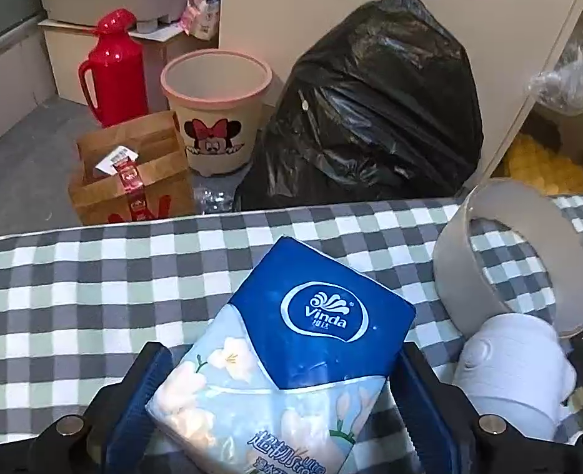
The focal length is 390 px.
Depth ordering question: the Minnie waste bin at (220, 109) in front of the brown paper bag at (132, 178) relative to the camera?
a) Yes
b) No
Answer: b
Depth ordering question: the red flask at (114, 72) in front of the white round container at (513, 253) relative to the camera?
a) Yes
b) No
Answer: b
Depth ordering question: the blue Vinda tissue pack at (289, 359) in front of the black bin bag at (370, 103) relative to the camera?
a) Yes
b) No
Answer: a
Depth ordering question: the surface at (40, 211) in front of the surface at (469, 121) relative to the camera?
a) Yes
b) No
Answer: b
